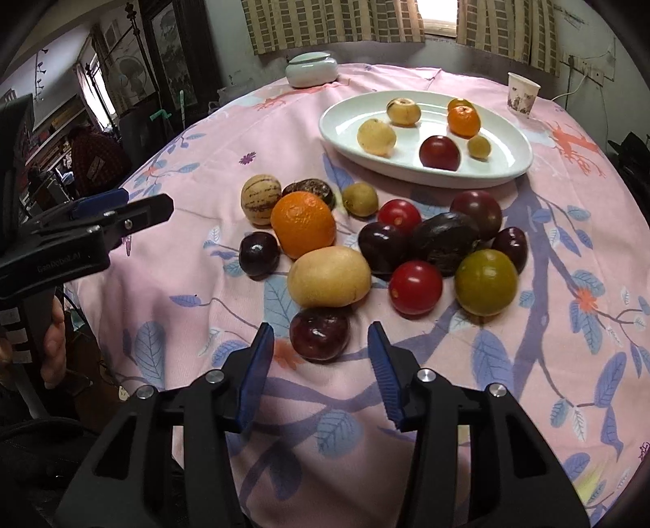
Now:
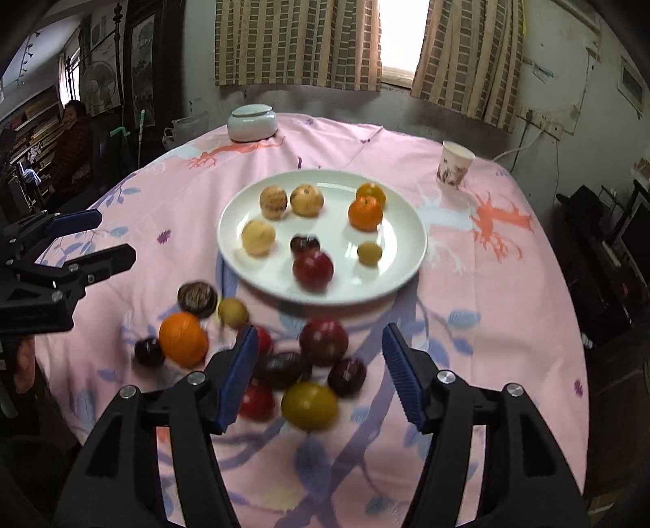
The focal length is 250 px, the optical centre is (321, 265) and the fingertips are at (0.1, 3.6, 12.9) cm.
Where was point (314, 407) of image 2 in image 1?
[500, 274]
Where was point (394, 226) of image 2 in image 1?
[492, 132]
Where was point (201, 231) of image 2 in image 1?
[292, 147]
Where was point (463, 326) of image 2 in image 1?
[580, 218]
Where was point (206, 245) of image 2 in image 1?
[303, 156]
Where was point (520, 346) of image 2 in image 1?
[625, 245]
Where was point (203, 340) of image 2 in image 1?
[335, 223]
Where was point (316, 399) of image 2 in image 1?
[499, 266]
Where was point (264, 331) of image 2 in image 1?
[410, 205]
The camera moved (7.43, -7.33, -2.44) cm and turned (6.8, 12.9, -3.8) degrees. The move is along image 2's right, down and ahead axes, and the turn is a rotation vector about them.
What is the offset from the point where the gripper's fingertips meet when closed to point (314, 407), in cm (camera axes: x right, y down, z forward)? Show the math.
In image 1: (500, 274)
Lens distortion: too large to triangulate
Depth by eye ≈ 15.0 cm
Right of the camera ≈ -0.5 cm
Down from the camera ≈ 9.6 cm
Offset = (right, down, depth) - fingertips = (-0.5, 9.6, 15.0) - (0.1, 3.6, 12.9) = (-0.6, 6.0, 2.1) cm
Between the fingers? no
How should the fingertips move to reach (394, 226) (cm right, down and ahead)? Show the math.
In image 1: (492, 132)
Lens distortion: too large to triangulate
Depth by eye ≈ 32.6 cm
Right of the camera ≈ 9.8 cm
Down from the camera ≈ -5.4 cm
Offset = (right, down, depth) - fingertips = (9.8, -5.4, 32.6) - (0.1, 3.6, 12.9) = (9.7, -9.0, 19.7) cm
Between the fingers? no
